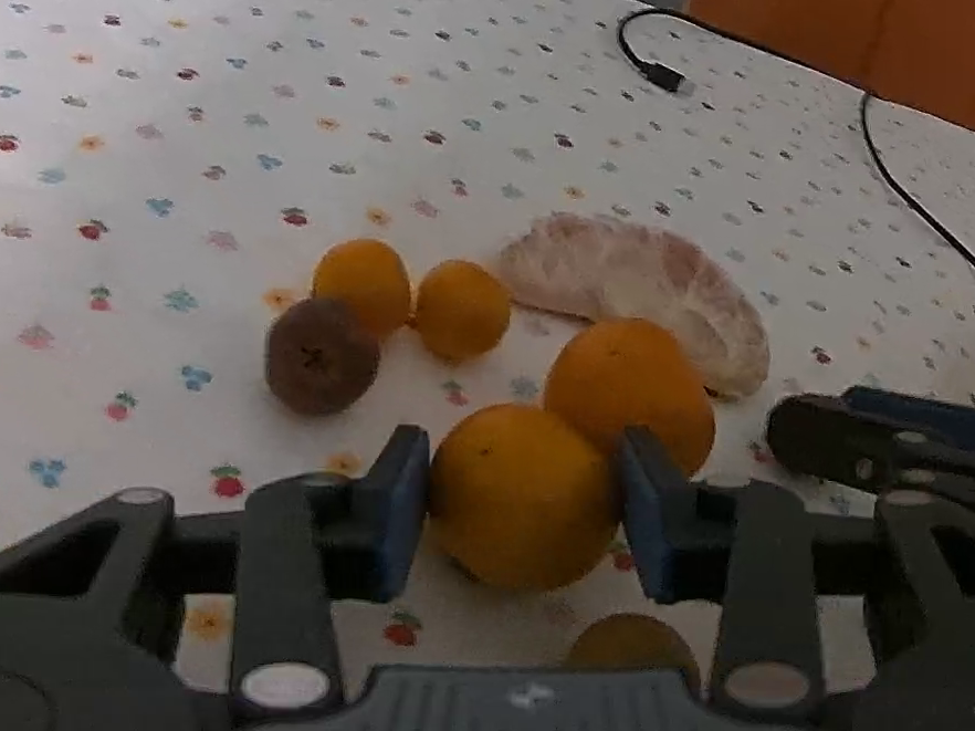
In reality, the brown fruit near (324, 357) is 2.4 cm wide.
